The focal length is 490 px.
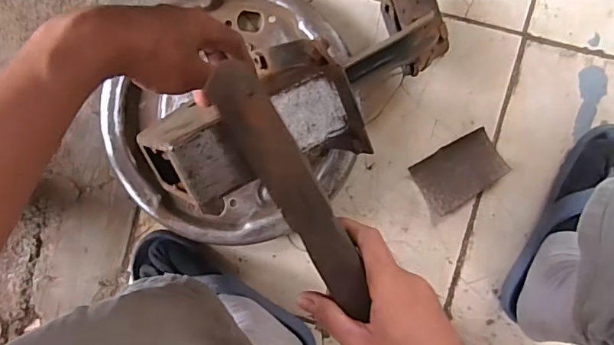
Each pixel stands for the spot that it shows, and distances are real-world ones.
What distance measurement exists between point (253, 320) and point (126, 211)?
228mm

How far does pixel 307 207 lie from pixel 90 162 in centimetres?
41.2

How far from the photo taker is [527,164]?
0.599m

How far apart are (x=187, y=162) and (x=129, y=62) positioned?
85 mm

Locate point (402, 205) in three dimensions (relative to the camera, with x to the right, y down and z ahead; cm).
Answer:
(11.8, 4.1, 60.9)

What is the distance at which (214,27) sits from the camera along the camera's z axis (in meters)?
0.359

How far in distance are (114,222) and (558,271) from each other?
1.734 feet

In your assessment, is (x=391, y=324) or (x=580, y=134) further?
(x=580, y=134)

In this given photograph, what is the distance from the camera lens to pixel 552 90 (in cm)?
59.0

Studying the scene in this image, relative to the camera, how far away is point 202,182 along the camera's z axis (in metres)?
0.361

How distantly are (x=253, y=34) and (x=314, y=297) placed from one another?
0.354 m

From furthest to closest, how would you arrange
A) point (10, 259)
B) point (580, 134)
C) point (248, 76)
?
point (10, 259)
point (580, 134)
point (248, 76)

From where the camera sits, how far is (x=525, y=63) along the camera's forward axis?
0.586 m

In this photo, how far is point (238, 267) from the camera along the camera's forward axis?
634 mm

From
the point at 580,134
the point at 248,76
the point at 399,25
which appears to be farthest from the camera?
the point at 580,134

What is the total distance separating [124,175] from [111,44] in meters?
0.326

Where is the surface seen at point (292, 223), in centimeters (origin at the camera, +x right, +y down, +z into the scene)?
(-1.0, 3.4, 33.0)

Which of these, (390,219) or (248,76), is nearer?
(248,76)

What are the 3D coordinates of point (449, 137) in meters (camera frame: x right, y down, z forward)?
(0.173, -0.042, 0.597)

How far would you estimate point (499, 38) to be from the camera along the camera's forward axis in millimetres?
585

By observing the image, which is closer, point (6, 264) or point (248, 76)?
point (248, 76)

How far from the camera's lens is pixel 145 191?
22.82 inches

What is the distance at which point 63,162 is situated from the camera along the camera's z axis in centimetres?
63.0
